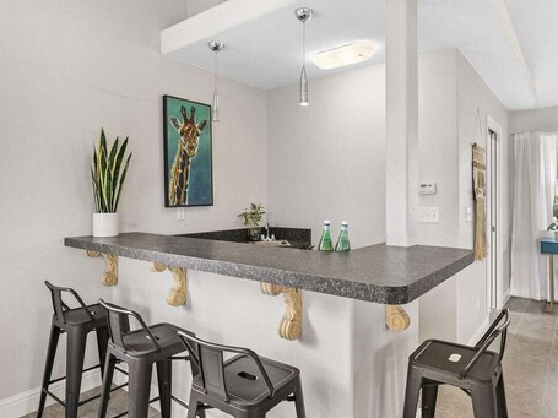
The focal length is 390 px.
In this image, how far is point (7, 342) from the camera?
2.38 m

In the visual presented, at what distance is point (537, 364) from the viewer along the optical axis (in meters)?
2.98

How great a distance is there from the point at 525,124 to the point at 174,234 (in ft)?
15.2

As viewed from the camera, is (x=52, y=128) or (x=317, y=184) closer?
(x=52, y=128)

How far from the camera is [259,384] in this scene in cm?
142

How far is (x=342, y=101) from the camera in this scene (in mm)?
3487

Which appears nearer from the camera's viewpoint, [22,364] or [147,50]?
[22,364]

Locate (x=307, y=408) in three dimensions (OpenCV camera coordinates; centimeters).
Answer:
(12, 87, 168)

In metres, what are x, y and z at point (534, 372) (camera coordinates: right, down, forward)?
(1.93, 1.24, 2.86)

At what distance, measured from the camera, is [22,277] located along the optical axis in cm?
243

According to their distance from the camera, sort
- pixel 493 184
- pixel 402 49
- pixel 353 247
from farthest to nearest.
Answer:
pixel 493 184, pixel 353 247, pixel 402 49

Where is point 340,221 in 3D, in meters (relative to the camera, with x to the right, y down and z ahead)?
(0.57, 0.11, 3.56)

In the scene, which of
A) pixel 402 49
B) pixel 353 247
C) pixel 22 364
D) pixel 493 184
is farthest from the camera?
pixel 493 184

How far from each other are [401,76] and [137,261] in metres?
1.93

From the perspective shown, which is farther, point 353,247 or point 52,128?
point 353,247

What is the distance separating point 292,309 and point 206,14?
2.19 m

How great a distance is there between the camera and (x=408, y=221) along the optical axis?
2035 mm

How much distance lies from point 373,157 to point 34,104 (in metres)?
2.49

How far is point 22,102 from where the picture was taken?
240 cm

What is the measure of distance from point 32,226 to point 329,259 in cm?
191

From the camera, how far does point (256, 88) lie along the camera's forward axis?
3.97 metres

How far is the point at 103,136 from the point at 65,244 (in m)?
0.75

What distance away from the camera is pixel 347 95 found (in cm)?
345
